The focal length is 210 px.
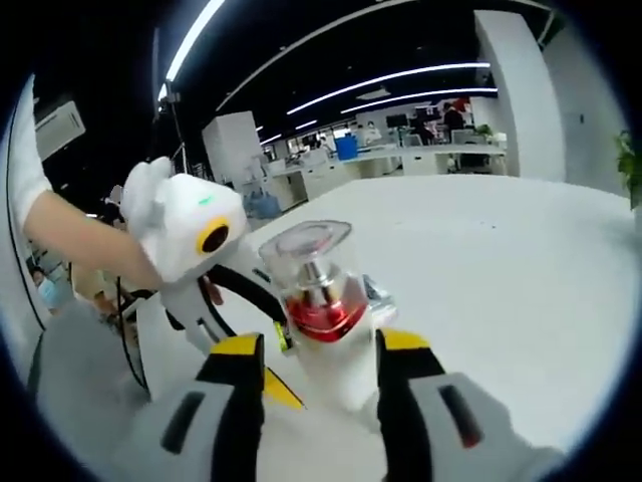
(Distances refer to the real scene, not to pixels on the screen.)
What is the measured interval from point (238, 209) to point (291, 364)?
18.1 centimetres

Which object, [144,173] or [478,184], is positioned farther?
[478,184]

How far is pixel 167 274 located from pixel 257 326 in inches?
8.08

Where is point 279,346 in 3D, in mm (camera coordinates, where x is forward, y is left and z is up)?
(236, 50, -134)

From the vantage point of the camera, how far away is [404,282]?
0.29m

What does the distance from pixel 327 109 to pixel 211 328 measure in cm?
605.0

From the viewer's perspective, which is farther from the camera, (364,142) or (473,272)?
(364,142)

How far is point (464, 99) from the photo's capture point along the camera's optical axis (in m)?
3.43

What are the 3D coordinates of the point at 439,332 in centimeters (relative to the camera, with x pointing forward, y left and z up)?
(18.9, -13.3, -10.3)

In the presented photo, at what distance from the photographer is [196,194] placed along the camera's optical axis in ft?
0.36

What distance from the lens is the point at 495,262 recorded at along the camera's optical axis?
24.7cm

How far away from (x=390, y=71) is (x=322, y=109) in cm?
223.2

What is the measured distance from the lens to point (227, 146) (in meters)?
3.99

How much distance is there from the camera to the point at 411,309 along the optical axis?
235 mm

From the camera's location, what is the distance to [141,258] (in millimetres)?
99

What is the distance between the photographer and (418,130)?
355.8 centimetres

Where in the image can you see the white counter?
(502, 261)

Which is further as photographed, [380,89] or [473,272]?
[380,89]
